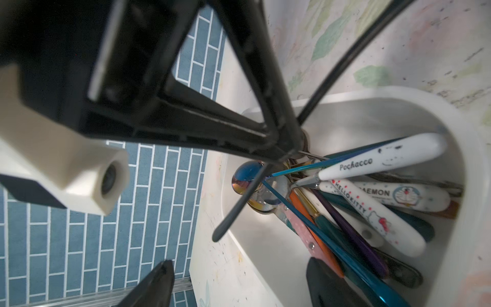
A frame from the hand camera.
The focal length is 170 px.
Q1. To move the plain handle at (x=361, y=240) off the picture by the shortest route, should it be slid right or left?
A1. right

Q2. From the camera's view, to which side is the gripper displaced from the red-dotted handle at (x=372, y=212), right or left?
A2. left

Q3. If a tag for the gripper must sit beside it facing the red-dotted handle at (x=372, y=212), should it go on the gripper's right or left side?
A3. right

